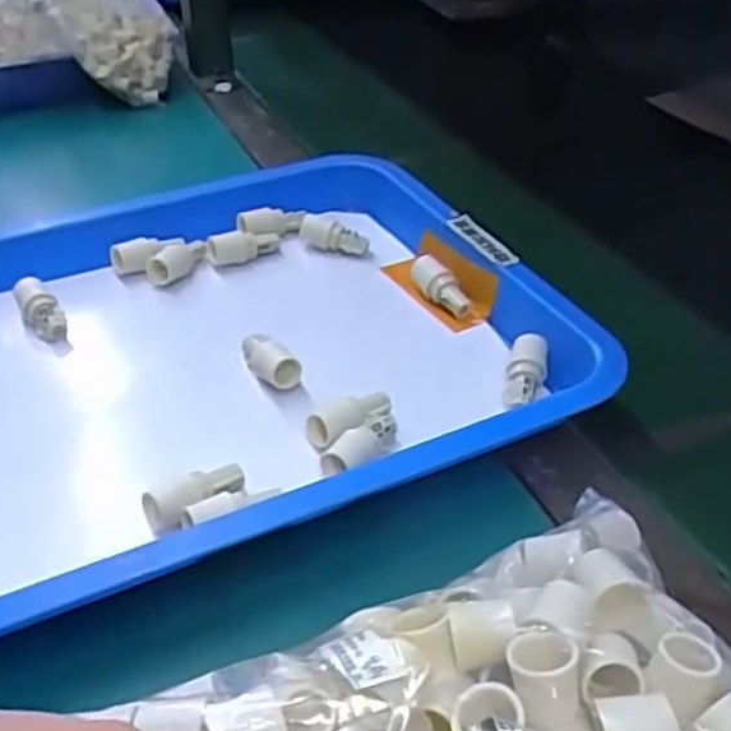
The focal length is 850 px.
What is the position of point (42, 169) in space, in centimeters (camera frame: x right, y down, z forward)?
(-34.6, -21.0, 92.0)

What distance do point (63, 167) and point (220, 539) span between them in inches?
26.18

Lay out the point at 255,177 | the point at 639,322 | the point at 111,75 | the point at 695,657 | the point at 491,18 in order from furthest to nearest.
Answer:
1. the point at 491,18
2. the point at 111,75
3. the point at 255,177
4. the point at 639,322
5. the point at 695,657

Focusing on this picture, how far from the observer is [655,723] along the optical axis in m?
0.262

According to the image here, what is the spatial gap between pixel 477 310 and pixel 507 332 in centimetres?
4.1

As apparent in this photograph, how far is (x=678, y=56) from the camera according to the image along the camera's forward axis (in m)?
1.218

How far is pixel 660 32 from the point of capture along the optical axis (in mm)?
1180

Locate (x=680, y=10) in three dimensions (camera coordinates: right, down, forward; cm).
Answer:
(42.6, -47.8, 117.0)

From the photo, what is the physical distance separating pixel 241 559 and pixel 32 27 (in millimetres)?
687

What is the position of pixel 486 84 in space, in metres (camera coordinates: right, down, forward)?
(0.162, -0.374, 1.153)

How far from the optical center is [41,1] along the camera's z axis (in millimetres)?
841

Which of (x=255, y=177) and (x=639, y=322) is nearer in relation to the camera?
(x=639, y=322)

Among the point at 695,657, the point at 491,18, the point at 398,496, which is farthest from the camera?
the point at 491,18

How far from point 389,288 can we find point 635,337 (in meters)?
0.177

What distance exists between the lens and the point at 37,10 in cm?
84.8

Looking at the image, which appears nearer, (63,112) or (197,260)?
(197,260)

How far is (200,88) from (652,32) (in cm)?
63.6

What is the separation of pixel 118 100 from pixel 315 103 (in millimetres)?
203

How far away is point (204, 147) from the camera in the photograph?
0.889 m

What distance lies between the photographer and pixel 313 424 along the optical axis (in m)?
0.457

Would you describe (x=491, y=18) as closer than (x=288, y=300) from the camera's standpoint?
No

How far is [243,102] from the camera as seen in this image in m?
0.906

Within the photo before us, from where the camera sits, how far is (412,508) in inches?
17.33
